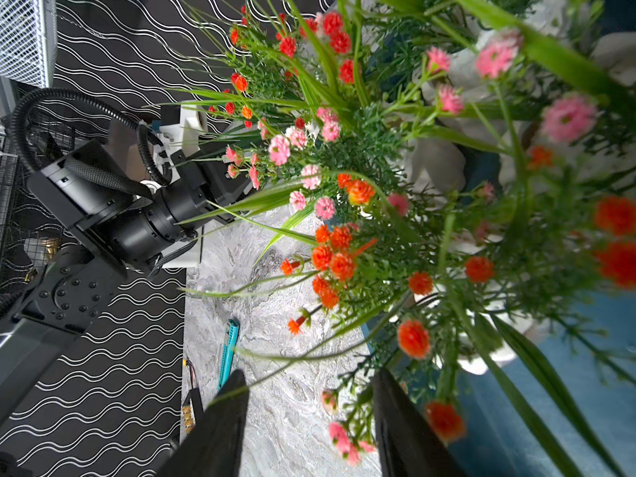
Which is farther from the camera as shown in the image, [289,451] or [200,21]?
[200,21]

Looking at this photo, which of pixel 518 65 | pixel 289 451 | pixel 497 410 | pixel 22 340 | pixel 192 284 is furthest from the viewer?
pixel 192 284

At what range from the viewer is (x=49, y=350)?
273 mm

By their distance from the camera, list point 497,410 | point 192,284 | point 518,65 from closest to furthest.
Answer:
1. point 518,65
2. point 497,410
3. point 192,284

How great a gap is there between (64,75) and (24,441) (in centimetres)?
69.8

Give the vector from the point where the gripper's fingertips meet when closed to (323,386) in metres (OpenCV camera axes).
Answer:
(0.008, 0.119, 0.233)

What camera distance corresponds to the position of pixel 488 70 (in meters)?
0.09

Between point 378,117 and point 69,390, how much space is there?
0.85 metres

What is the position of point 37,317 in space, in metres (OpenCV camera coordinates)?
(-0.285, 0.075, 0.265)

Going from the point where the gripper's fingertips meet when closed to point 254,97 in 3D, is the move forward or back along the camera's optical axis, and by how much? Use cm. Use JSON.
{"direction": "forward", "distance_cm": 6.7}

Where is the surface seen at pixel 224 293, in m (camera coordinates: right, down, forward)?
(-0.194, 0.107, 0.552)

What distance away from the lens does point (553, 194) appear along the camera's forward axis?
8.4cm

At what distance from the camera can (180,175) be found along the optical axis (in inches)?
12.02

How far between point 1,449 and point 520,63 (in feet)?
3.04

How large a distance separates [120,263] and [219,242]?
288 millimetres

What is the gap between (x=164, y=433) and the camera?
68.9 cm

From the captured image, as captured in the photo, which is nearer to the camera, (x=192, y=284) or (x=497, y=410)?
(x=497, y=410)

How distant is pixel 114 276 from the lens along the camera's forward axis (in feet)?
0.96

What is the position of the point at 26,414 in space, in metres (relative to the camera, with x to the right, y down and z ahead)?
(-0.612, 0.345, 0.550)

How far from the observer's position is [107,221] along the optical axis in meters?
0.30

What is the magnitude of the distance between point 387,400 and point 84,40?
669 mm

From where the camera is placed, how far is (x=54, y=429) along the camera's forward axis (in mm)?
570

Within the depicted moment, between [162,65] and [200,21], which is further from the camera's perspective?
[162,65]

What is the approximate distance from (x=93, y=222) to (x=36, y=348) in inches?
5.14

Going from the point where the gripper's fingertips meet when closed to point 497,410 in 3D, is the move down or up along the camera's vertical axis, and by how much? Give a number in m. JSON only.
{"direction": "down", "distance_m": 0.069}

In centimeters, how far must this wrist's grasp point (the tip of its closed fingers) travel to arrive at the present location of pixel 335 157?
8.8

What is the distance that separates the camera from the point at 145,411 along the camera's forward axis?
67.5 cm
